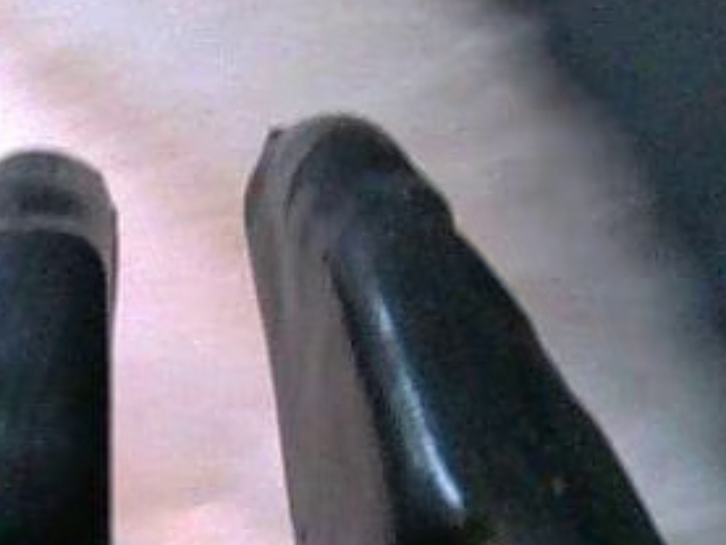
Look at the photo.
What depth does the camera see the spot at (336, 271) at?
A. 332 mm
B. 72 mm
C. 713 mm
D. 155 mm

B

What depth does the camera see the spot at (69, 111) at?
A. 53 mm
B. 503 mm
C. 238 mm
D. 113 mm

C

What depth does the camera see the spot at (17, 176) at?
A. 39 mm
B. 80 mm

B

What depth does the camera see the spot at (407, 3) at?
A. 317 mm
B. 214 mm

A

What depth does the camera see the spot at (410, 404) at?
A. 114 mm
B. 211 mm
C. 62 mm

C

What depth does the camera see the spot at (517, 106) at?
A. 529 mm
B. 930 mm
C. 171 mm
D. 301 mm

D

